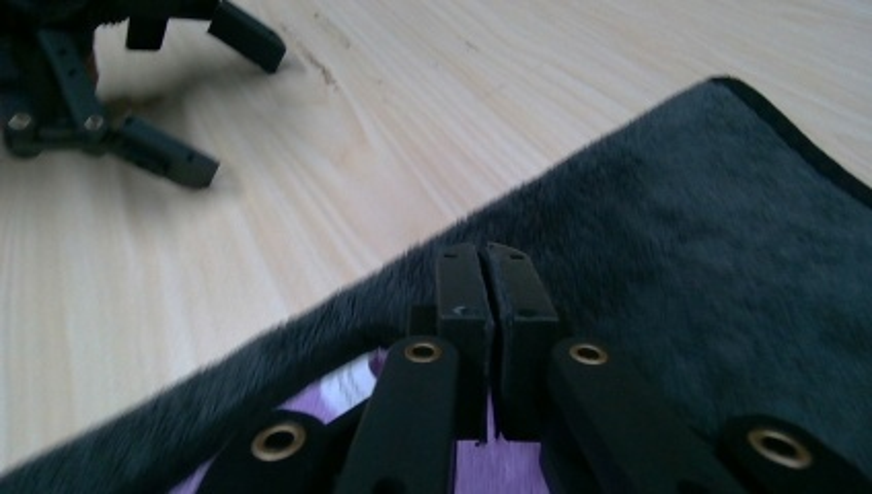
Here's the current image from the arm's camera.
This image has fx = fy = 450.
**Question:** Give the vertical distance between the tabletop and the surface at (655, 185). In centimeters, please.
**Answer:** approx. 1.5 centimetres

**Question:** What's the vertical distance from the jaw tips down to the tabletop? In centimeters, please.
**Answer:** approx. 5.2 centimetres

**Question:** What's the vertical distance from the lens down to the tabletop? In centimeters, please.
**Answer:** approx. 14.8 centimetres

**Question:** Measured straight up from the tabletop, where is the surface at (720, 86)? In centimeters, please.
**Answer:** approx. 2.9 centimetres

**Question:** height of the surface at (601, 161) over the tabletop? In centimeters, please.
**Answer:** approx. 2.0 centimetres

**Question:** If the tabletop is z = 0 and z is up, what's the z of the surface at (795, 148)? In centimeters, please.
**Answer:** approx. 2.0 centimetres

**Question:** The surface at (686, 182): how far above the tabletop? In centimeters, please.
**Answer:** approx. 1.5 centimetres

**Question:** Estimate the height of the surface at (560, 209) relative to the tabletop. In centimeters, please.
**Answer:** approx. 1.7 centimetres

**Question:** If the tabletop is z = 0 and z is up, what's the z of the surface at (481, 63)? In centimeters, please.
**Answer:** approx. 0.0 centimetres

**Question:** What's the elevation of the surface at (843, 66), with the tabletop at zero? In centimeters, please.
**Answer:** approx. 0.0 centimetres

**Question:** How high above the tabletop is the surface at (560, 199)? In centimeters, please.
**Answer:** approx. 1.8 centimetres

